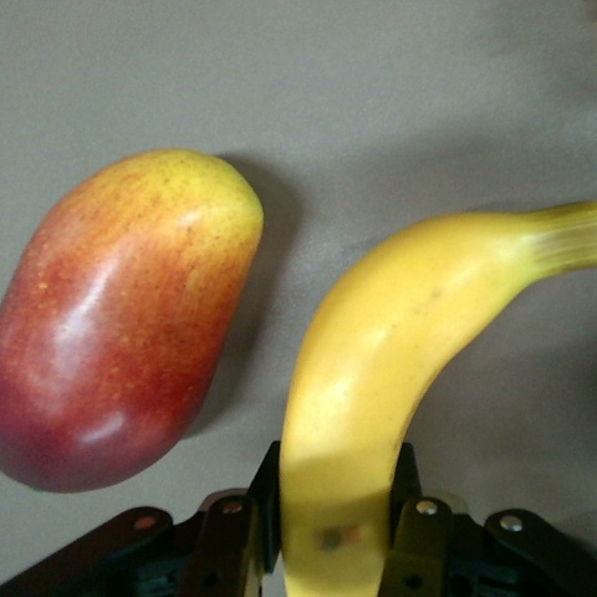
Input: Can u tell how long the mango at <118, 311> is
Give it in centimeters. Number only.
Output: 11.2
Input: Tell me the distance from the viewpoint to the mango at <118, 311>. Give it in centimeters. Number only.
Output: 12.7
